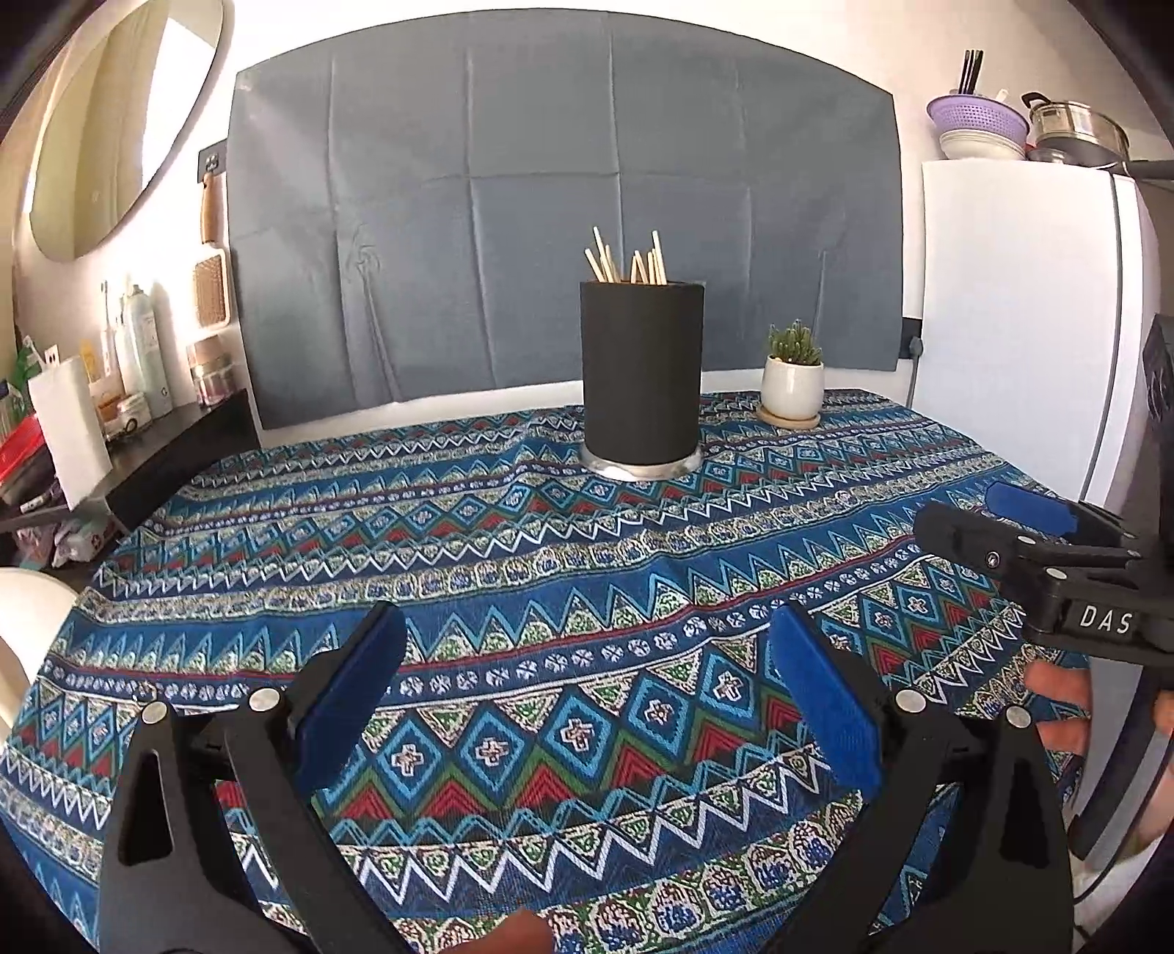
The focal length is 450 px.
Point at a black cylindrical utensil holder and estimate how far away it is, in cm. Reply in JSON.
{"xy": [642, 332], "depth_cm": 33.9}
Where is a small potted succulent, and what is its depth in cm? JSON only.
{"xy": [792, 376], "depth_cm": 47.3}
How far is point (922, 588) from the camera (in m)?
0.23
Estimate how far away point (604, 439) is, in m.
0.40
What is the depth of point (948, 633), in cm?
19.3
